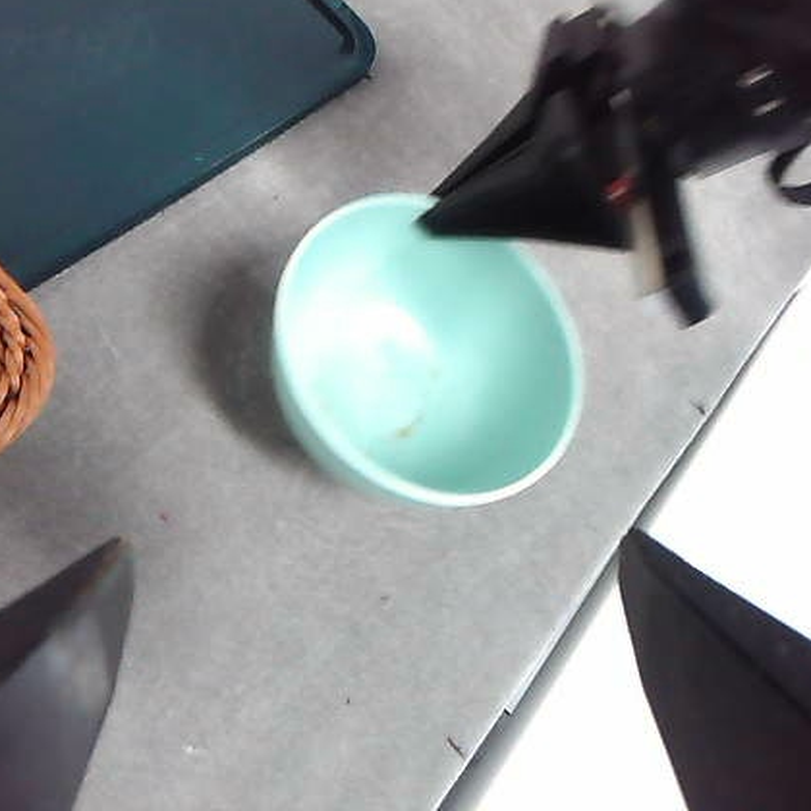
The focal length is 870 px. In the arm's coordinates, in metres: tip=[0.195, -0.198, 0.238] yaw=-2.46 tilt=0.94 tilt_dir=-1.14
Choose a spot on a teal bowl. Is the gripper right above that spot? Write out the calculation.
Teal bowl: at (423, 360)
Spot straight below the gripper: (184, 752)
Gap right in the picture: about 0.087 m
Gap up in the picture: about 0.161 m
Picture right, in the arm's axes = (cos(yaw), sin(yaw)) = (cos(-2.46), sin(-2.46)) = (-0.777, -0.630)
Picture up, in the arm's axes = (-sin(yaw), cos(yaw)) = (0.630, -0.777)
Move = gap right * picture right + gap up * picture up = 0.087 * (-0.777, -0.630) + 0.161 * (0.630, -0.777) = (0.034, -0.180) m
Goal = tip + move = (0.195, -0.198) + (0.034, -0.180) = (0.229, -0.378) m
Distance to move = sqrt(0.034^2 + (-0.180)^2) = 0.183 m
Lined up (within 0.02 m)? 0.183 >= 0.02, so no
